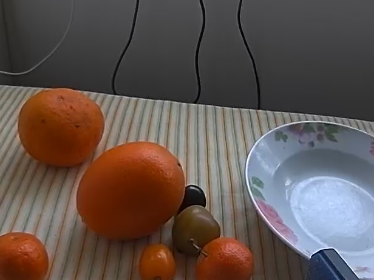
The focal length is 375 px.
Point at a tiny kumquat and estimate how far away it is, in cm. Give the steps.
Location: (158, 264)
Edges: (138, 265), (176, 265)
Size in the image = 176 - 138 = 38 px
Actual size ≈ 2.4 cm
Distance = focal length * actual size / size in the image = 375 * 2.4 / 38 = 23.7 cm
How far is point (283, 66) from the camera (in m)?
0.540
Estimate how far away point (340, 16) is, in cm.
48.0
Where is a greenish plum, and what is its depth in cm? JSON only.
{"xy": [193, 222], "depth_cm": 24.5}
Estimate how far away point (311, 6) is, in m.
0.478
